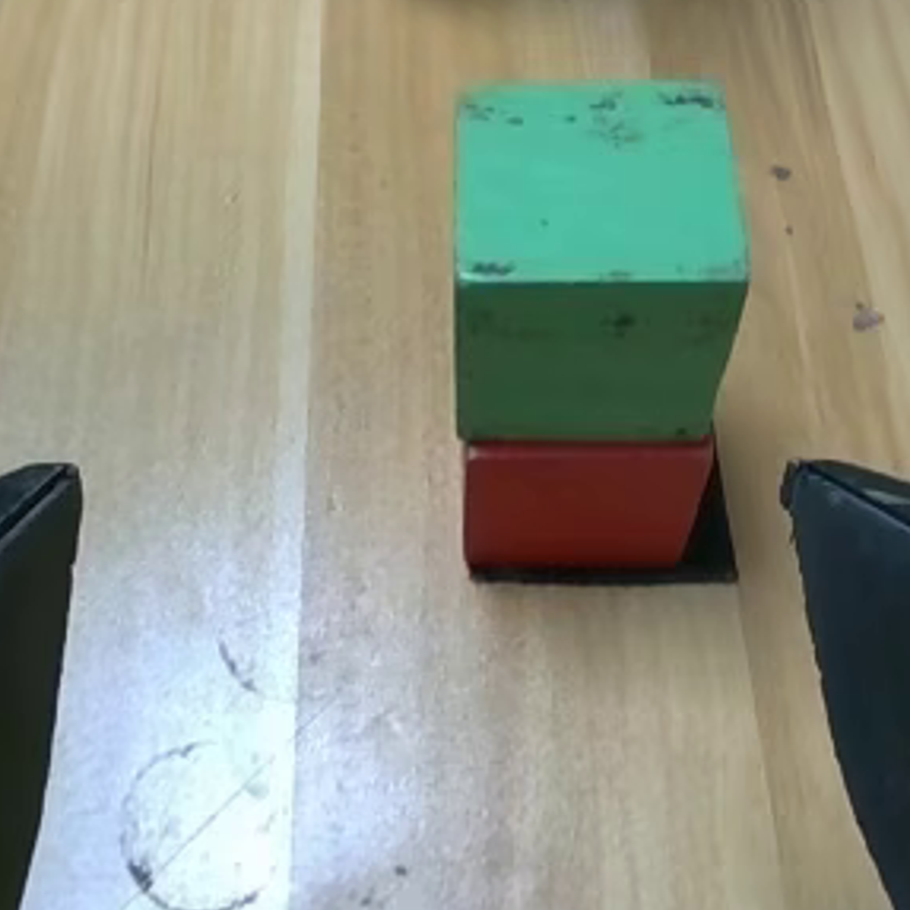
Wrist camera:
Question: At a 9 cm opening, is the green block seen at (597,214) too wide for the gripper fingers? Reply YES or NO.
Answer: NO.

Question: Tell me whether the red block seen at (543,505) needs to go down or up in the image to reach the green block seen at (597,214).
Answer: Up.

